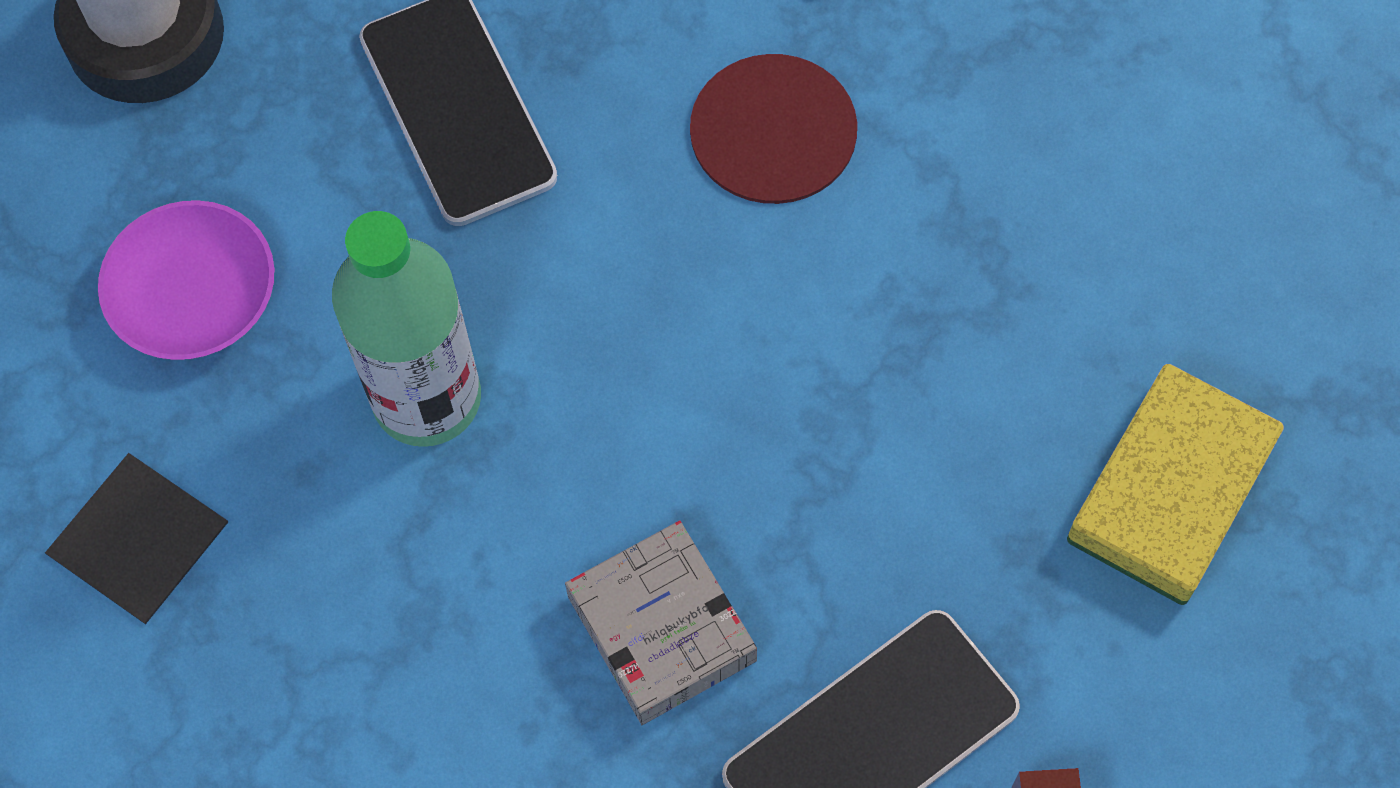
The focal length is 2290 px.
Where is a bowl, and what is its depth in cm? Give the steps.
Pixel: (186, 280)
Edges: (101, 308), (270, 252)
Size in the image = √((270 - 101)² + (308 - 252)²) = 178 px
Real size ≈ 9.9 cm
Depth = focal length · real size / size in the image = 2290 · 9.9 / 178 = 127.4 cm
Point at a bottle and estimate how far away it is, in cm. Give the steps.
Pixel: (405, 332)
Edges: (346, 343), (461, 312)
Size in the image = √((461 - 346)² + (343 - 312)²) = 119 px
Real size ≈ 6.0 cm
Depth = focal length · real size / size in the image = 2290 · 6.0 / 119 = 115.5 cm
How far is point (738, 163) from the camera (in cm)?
133.7
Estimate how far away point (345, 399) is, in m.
1.286
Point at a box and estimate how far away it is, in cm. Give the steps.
Pixel: (661, 622)
Edges: (622, 552), (702, 691)
Size in the image = √((702 - 622)² + (691 - 552)²) = 160 px
Real size ≈ 8.6 cm
Depth = focal length · real size / size in the image = 2290 · 8.6 / 160 = 123.1 cm
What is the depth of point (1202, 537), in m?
1.219
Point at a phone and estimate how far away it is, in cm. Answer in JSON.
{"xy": [886, 718], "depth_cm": 120.3}
